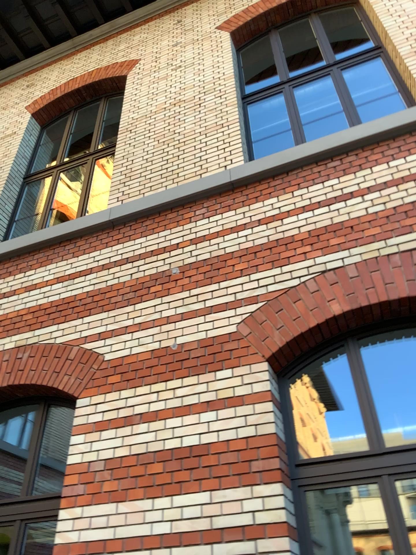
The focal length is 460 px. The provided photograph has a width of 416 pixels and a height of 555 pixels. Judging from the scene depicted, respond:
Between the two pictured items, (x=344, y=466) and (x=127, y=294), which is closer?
(x=344, y=466)

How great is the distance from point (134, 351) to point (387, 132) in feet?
9.27

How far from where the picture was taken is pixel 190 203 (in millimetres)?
4449

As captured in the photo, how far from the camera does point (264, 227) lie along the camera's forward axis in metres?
3.91

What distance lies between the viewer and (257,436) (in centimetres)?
290

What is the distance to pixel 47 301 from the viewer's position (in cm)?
438

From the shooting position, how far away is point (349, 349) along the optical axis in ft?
11.1

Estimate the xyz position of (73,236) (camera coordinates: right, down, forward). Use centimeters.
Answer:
(-141, -38, 483)

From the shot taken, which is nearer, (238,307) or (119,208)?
(238,307)

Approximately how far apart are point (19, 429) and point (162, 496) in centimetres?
173

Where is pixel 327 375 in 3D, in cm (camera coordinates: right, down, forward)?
(106, 91, 402)

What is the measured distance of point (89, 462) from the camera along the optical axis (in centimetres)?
320

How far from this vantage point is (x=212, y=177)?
442 cm

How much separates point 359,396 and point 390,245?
1212mm

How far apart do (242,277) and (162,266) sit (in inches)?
31.9

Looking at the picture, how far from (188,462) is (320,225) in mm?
2055

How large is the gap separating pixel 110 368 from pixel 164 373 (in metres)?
0.49

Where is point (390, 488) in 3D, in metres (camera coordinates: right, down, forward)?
(1.07, 1.27, 2.68)

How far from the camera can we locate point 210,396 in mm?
3168

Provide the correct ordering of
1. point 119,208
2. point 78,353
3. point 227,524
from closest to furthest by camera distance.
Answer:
point 227,524 < point 78,353 < point 119,208

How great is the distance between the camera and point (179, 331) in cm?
359

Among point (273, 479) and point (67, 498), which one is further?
point (67, 498)

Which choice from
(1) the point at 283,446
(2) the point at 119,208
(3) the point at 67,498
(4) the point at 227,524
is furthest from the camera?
(2) the point at 119,208
